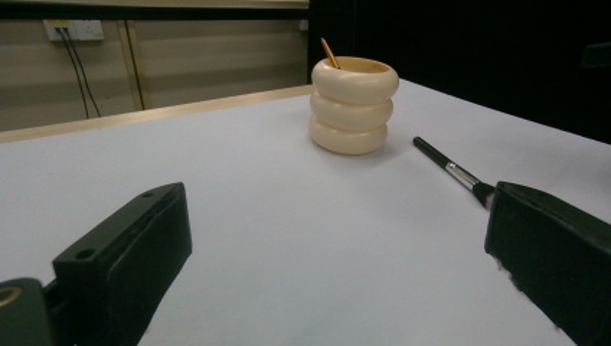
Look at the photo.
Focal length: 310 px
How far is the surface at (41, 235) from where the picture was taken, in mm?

approximately 235 mm

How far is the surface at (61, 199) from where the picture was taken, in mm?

approximately 272 mm

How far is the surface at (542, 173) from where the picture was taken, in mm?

approximately 379 mm

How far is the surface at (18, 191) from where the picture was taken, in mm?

approximately 277 mm

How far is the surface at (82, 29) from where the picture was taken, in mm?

approximately 1182 mm

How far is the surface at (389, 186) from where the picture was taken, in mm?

approximately 329 mm

